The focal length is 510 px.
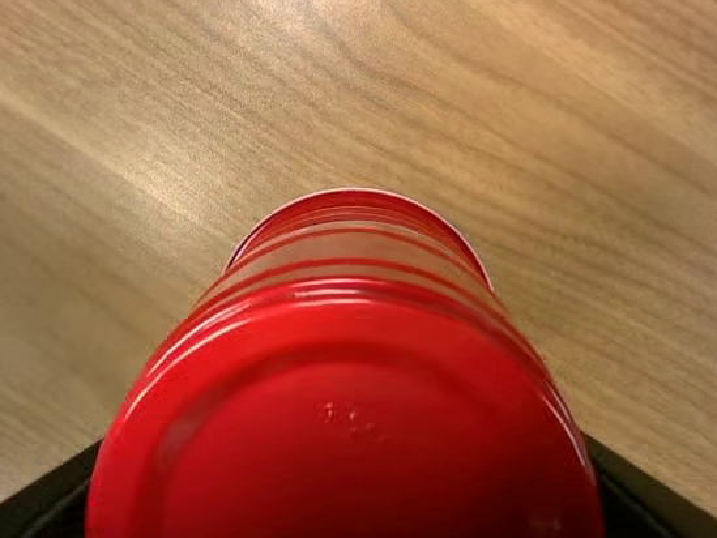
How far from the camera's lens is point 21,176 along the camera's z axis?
168 mm

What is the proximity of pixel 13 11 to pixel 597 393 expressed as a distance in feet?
0.77

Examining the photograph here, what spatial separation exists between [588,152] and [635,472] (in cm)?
12.1

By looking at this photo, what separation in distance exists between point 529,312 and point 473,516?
118mm

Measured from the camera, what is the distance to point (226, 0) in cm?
16.2

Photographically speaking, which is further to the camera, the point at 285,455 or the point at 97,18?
the point at 97,18

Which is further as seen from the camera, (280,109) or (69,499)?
(280,109)

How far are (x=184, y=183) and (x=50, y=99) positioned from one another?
0.05 m

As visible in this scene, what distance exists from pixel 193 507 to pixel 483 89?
0.484 ft

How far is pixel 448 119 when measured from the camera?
0.17 metres

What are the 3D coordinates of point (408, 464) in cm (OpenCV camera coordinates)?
(0.6, 2.3, 6.1)

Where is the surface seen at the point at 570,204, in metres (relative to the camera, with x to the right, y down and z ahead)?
(0.069, -0.021, 0.167)

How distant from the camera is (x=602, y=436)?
6.90 inches

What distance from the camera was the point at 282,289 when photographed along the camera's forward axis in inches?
2.49

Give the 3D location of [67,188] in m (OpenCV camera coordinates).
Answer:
(-0.099, -0.027, 0.168)

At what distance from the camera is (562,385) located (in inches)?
6.83

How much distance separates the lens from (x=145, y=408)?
6.0 centimetres

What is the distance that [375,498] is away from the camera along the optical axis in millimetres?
61

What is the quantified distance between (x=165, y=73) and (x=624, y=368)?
18.3 centimetres

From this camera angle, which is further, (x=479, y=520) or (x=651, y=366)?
(x=651, y=366)

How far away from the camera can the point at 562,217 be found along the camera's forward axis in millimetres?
168
